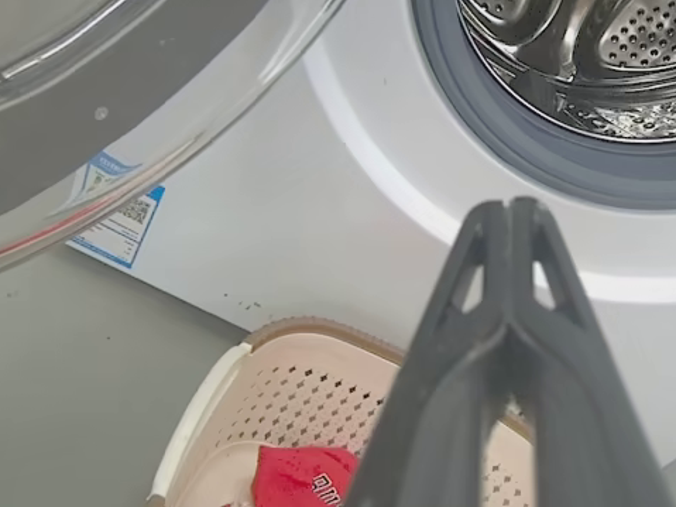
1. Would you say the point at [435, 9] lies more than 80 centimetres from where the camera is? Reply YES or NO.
NO
